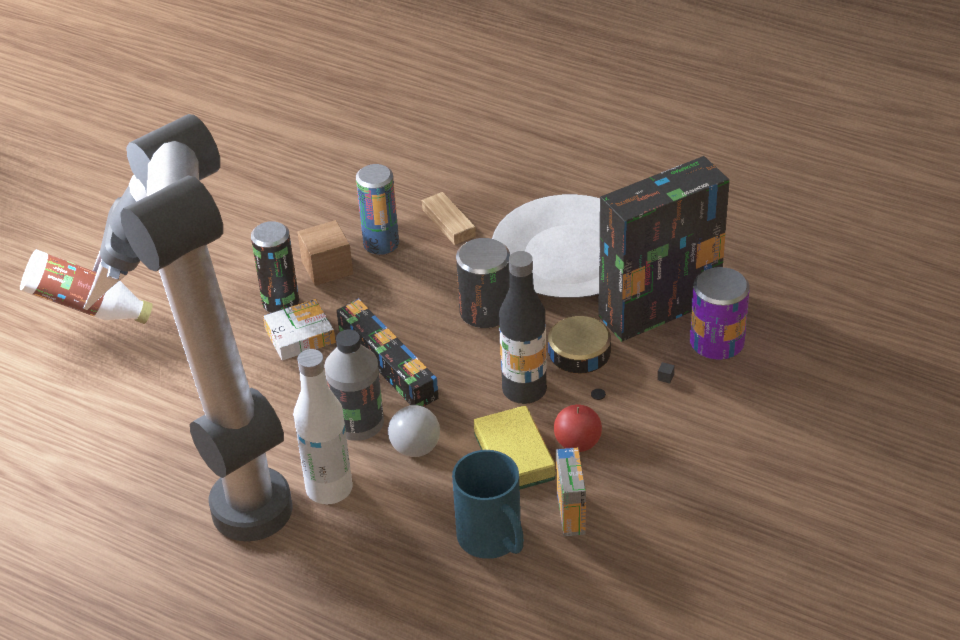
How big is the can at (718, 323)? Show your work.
True size ≈ 12.6 cm
Opposite edges: (717, 359), (722, 267)
Size in the image = √((722 - 717)² + (359 - 267)²) = 92 px
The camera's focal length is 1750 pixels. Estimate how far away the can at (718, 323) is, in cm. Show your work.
Depth = focal length · true size / size in the image = 1750 · 12.6 / 92 = 239.7 cm
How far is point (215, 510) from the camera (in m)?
2.167
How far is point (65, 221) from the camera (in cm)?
264.1
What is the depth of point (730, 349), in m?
2.358
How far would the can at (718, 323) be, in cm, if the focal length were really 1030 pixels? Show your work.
Depth = focal length · true size / size in the image = 1030 · 12.6 / 92 = 141.1 cm
